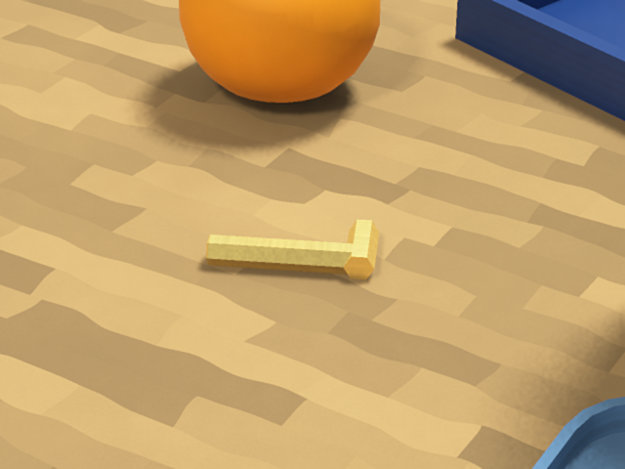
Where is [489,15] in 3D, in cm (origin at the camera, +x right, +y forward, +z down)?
(6.1, 61.4, -7.6)

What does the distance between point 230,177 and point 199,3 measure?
0.058m

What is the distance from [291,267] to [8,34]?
0.182m

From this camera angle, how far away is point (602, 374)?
46.6 cm

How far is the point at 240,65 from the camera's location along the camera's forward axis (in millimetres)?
561

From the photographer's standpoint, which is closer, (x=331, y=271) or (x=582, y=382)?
(x=582, y=382)

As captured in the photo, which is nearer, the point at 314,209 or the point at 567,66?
the point at 314,209

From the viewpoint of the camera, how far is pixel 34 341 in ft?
1.560

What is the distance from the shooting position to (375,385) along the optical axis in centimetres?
46.1

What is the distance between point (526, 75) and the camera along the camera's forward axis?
0.609 meters

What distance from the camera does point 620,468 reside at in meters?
0.429

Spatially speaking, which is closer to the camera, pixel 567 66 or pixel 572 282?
pixel 572 282

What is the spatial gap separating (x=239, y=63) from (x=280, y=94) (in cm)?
1.8

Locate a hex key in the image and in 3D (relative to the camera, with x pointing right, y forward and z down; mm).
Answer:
(300, 252), at (-3, 501, 5)

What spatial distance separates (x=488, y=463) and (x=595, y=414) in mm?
29

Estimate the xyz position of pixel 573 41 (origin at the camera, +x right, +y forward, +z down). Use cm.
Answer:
(8.6, 58.7, -6.4)

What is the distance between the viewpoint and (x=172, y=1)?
2.151 ft

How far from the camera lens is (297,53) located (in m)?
0.556
